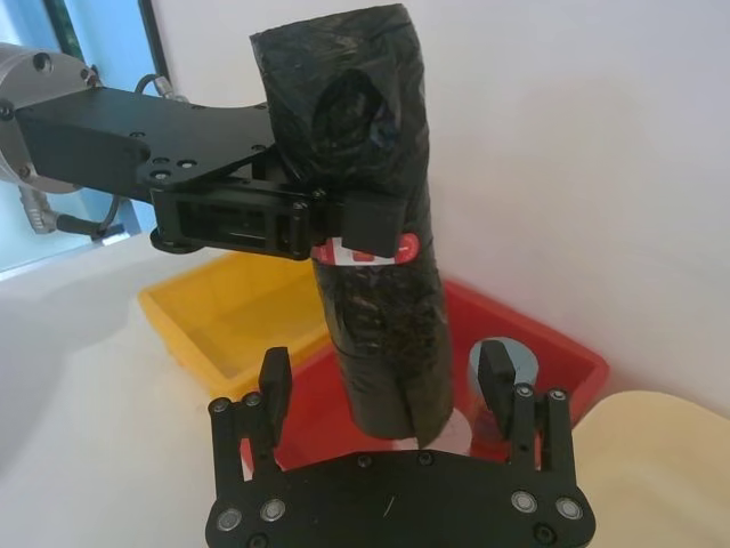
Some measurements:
whats closer to the camera point (42, 144) or point (550, 330)
Point (42, 144)

Seen from the camera, which is farther off, point (380, 255) or point (111, 23)?
Point (111, 23)

How far is point (380, 255) away from point (440, 208) (inches)? A rough figure will do.
12 inches

Of point (561, 433) and point (135, 265), which one is farther from the camera?
Point (135, 265)

What is the Euclidean distance between point (550, 330) and point (561, 433) (inches)? A rough figure will do.
10 inches

What's the camera depth reading for point (440, 208) (inches)? A rough figure will do.
17 inches

